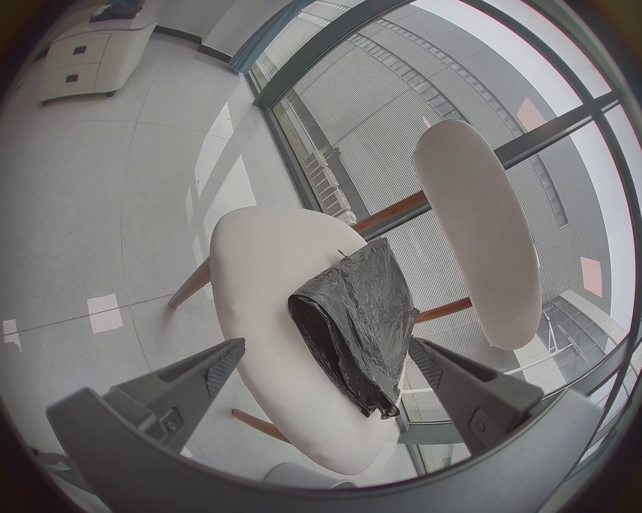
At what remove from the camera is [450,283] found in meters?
0.635

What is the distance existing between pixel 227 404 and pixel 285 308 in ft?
1.552

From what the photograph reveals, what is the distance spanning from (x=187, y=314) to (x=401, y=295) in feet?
1.709

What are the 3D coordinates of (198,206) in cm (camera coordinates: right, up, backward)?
(-42.5, 17.1, -52.0)

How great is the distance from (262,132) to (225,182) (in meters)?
0.635

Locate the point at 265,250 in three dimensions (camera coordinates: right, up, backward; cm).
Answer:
(-5.1, 0.5, -15.8)

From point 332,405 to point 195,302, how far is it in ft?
1.514

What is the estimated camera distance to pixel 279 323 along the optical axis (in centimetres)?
13.5

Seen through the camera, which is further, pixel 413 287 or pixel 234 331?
pixel 413 287

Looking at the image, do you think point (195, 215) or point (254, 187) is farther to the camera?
point (254, 187)

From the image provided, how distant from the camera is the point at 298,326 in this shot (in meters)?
0.141

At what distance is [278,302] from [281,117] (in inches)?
55.43

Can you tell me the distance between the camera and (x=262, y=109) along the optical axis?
111.2 cm

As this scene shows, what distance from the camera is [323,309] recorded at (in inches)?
5.17

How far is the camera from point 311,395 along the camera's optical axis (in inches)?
4.84

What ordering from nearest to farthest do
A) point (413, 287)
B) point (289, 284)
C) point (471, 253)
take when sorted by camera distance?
point (289, 284), point (471, 253), point (413, 287)

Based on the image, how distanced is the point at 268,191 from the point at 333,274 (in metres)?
0.780

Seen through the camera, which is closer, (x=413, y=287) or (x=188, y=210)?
(x=188, y=210)

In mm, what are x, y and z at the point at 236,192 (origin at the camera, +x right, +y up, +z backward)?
(-350, 265, -667)

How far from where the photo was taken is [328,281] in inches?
6.15

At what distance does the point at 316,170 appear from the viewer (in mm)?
950

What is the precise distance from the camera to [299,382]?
12.2 cm

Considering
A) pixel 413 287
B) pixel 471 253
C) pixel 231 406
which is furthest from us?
pixel 413 287
